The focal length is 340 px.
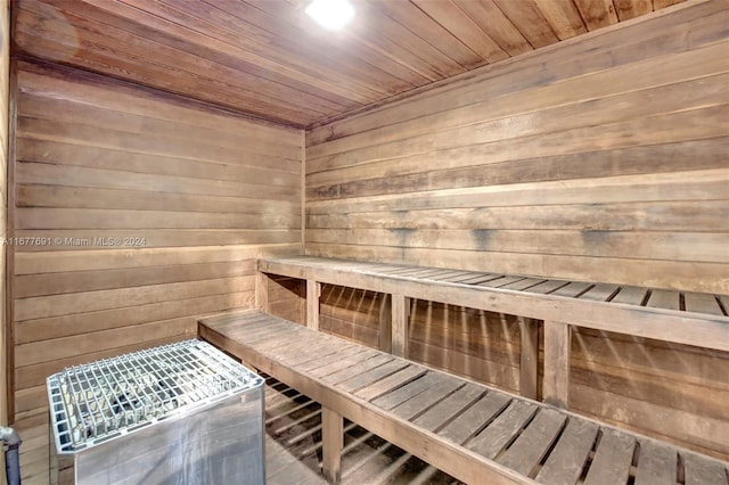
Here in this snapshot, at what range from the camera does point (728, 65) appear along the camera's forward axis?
139cm

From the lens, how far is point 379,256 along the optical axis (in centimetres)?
267

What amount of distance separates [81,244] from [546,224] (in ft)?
9.17

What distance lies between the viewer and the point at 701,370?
149cm

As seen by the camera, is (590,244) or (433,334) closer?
(590,244)

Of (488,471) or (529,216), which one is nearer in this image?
(488,471)

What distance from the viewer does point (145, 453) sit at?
1.00 metres

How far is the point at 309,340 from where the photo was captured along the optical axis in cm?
216

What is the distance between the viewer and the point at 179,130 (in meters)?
2.55

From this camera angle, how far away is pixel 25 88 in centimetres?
196

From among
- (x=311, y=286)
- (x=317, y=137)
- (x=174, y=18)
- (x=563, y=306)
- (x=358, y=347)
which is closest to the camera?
(x=563, y=306)

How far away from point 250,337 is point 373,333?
1.01 m

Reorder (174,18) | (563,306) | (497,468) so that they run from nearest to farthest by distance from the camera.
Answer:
(497,468), (563,306), (174,18)

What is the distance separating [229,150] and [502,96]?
212cm

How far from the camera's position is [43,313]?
6.69ft

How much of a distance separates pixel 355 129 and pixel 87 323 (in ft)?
7.75

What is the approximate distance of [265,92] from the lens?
247 centimetres

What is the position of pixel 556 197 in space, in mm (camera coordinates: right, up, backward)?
(1016, 238, -1796)

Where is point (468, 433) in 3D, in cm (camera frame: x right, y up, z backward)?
(38, -69, -122)

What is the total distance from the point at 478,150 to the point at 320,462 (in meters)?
1.97

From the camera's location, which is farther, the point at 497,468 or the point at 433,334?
the point at 433,334

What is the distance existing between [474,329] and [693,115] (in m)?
1.49

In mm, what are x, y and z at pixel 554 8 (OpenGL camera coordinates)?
(858, 1059, -1535)
